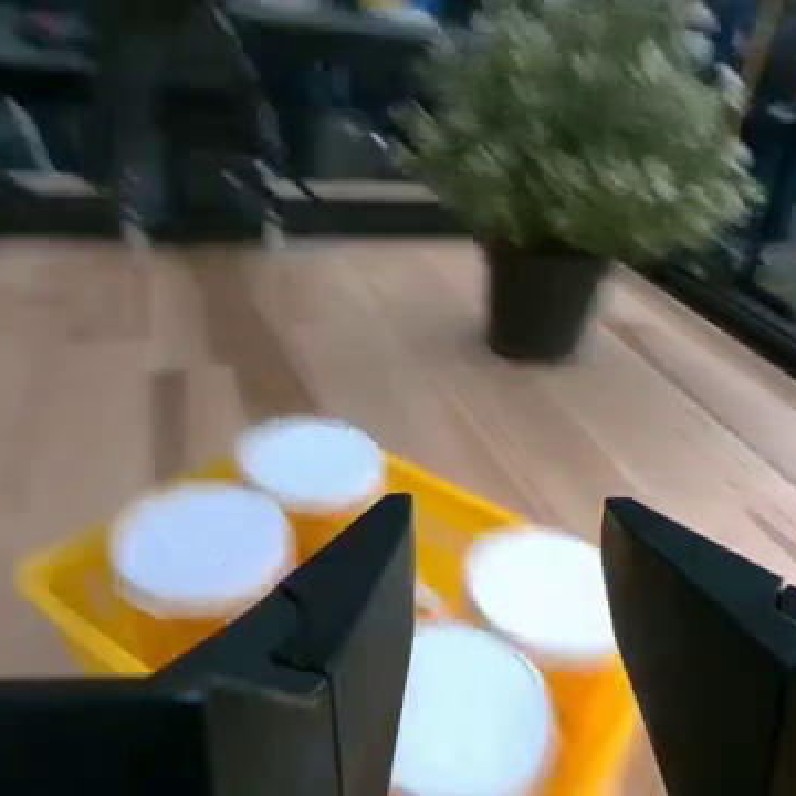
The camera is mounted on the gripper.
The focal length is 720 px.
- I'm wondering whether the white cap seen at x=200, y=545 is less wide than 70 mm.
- Yes.
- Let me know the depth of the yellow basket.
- Around 188 mm.
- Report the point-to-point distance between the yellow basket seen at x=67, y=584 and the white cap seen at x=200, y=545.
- Around 37 mm.
